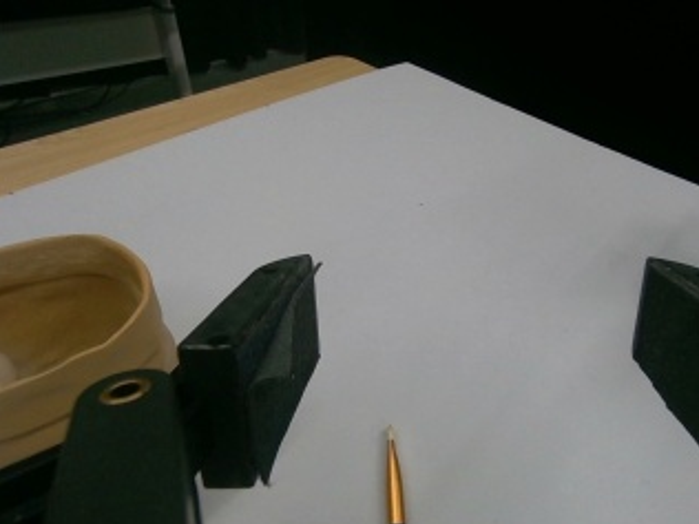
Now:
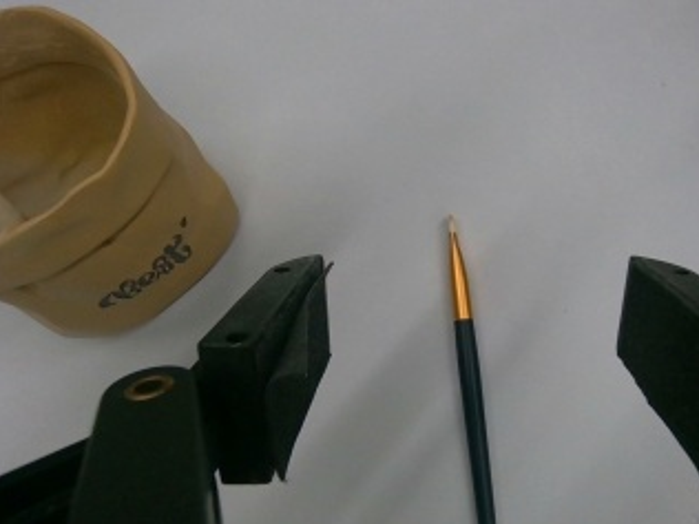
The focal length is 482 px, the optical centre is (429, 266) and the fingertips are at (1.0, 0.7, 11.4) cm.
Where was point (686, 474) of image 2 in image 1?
out of view
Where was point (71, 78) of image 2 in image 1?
[91, 287]
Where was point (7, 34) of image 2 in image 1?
[62, 251]
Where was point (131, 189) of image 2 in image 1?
[119, 365]
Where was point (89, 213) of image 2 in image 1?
[77, 379]
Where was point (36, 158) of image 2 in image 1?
[26, 351]
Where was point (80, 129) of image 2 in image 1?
[74, 330]
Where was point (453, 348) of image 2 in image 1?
out of view
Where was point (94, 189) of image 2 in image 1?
[93, 356]
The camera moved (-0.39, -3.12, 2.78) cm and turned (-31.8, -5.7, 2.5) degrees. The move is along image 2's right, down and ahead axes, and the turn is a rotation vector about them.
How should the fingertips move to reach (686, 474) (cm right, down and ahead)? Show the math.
Same point in image 1: out of view, so can't triangulate
Depth ≈ 17.6 cm
Right of the camera ≈ 9.5 cm
Down from the camera ≈ 7.7 cm
Offset = (right, down, depth) - fingertips = (9.5, 7.7, 17.6) - (1.0, 0.7, 11.4) = (8.5, 7.0, 6.2) cm
Between the fingers? no
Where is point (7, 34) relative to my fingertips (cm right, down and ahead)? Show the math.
Same point in image 1: (62, 251)
Lens distortion: small
Corrected for the turn = (62, 251) rotated by (31.8, 5.7, -2.5) degrees = (70, -22)
Shift in x = 70 - 7 = 63 px
Pixels from centre = 70 - 429 = -359 px
Depth = (focal length × move right - pixels from centre × move ahead) / shift = (482 × (-0.39) - (-359) × 2.78) / 63 = (-187.98 - (-998.02)) / 63 = 810.04 / 63 = 12.9 cm
Right of the camera = (x - centre x) × depth / focal length = (7 - 429) × 12.9 / 482 = -11.3 cm
Down from the camera = (y - centre y) × depth / focal length = (34 - 266) × 12.9 / 482 = -6.2 cm
Offset = (right, down, depth) - fingertips = (-11.3, -6.2, 12.9) - (1.0, 0.7, 11.4) = (-12.3, -6.9, 1.5) cm
Between the fingers? no
